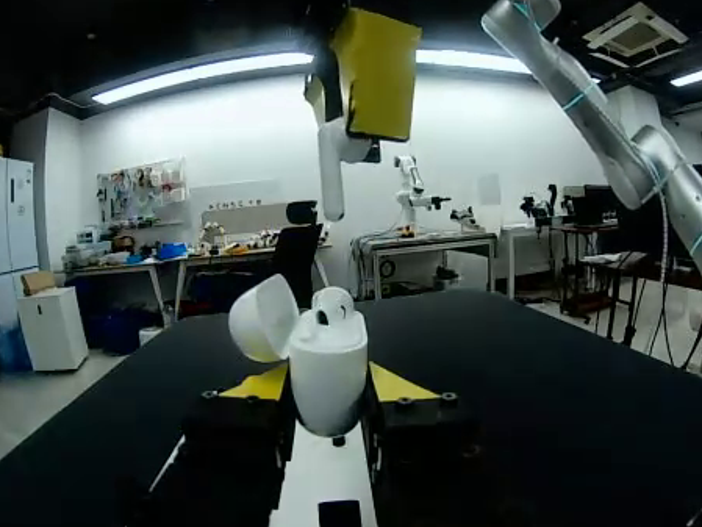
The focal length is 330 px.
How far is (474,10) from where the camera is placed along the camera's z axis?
253.3 centimetres

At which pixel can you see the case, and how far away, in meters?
(325, 372), 0.095 meters

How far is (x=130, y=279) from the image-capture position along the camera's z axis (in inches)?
108.45

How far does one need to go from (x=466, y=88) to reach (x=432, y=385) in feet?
11.689

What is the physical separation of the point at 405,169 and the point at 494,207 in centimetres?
87.4

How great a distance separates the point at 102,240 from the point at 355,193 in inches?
107.83

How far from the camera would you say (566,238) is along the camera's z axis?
2413 millimetres

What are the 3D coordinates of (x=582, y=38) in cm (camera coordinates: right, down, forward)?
(297.9, -272.8, 262.6)

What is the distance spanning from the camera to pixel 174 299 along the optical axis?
9.174 ft

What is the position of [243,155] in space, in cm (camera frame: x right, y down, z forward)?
(-103.9, -103.7, 294.9)

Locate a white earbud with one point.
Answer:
(330, 169)

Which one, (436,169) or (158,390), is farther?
(436,169)

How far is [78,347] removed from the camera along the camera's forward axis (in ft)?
6.215

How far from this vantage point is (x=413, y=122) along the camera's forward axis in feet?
9.947

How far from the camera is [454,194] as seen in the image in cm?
311.3

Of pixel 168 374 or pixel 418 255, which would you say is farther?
pixel 418 255

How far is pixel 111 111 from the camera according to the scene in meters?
2.729

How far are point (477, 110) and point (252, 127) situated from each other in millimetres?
2356

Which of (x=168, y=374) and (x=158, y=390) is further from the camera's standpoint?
(x=168, y=374)
